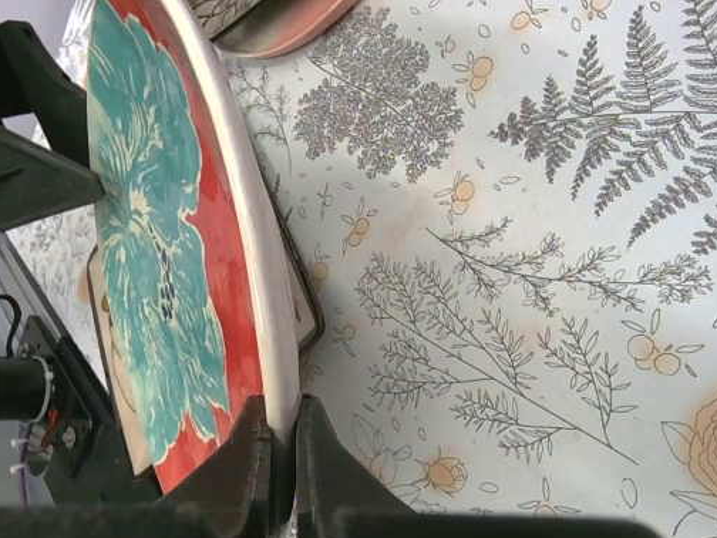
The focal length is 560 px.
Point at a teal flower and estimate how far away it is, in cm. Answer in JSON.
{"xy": [144, 145], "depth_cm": 22.0}
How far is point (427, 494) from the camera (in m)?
0.264
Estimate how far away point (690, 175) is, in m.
0.202
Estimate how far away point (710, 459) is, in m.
0.191
